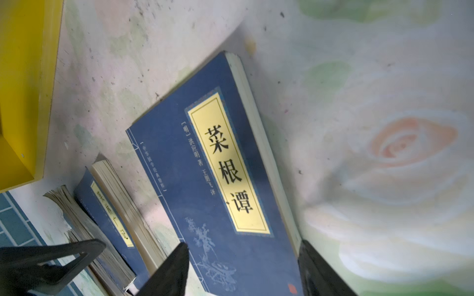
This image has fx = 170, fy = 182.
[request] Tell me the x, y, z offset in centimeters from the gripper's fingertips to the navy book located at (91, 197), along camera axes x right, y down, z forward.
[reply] (-21.3, 0.7, 14.5)
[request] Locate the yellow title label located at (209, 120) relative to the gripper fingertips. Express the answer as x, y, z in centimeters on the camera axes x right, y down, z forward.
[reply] (-1.8, -7.0, 1.1)
